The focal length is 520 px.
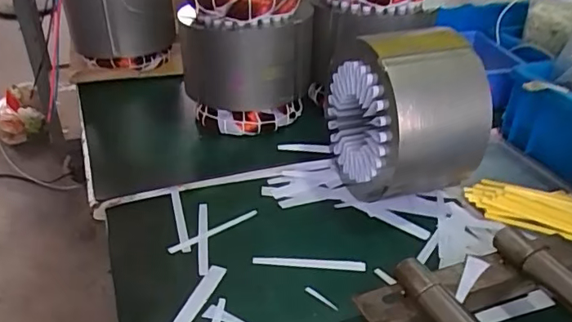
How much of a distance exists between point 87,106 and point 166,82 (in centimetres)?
12.2

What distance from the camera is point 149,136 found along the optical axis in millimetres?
648

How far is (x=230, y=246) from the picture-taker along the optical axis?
475 mm

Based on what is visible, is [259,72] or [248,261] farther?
[259,72]

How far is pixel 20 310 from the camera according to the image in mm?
1401

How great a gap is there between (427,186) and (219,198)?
0.205 m

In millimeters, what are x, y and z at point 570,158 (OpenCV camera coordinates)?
(291, 1, 572)

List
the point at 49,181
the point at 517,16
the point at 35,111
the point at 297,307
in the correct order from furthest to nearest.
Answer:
1. the point at 35,111
2. the point at 49,181
3. the point at 517,16
4. the point at 297,307

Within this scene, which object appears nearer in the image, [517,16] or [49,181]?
[517,16]

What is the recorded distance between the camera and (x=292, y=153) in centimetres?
57.9

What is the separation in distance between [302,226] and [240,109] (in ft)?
0.595

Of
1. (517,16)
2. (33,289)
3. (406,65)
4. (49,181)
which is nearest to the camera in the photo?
(406,65)

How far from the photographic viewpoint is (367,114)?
0.486 m

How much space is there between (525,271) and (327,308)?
0.152 meters

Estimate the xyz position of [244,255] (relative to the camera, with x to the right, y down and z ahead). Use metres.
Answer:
(-0.038, 0.085, 0.463)

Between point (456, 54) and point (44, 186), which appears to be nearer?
point (456, 54)

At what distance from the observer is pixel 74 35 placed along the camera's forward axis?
0.814m

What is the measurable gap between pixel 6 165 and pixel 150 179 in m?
1.741

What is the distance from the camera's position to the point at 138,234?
0.490m

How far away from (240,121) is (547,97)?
0.320 metres

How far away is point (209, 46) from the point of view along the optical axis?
0.571m

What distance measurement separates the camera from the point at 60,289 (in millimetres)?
1499

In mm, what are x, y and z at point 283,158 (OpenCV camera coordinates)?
(-5, -1, 581)
